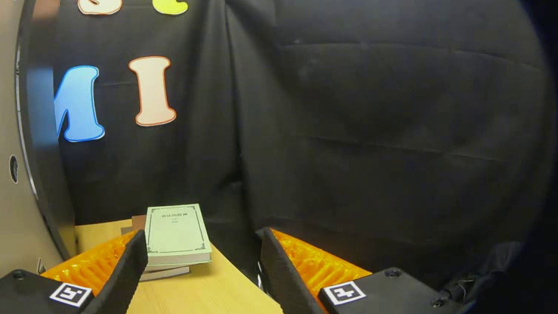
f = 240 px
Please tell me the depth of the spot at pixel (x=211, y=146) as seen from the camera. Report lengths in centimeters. 92.6
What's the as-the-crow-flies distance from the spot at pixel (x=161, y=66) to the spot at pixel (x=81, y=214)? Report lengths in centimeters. 73.6
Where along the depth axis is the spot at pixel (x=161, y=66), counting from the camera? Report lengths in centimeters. 76.2
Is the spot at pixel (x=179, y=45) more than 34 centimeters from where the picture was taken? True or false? True
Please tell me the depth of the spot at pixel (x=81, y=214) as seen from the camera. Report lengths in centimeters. 62.6
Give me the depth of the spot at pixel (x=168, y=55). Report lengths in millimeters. 774
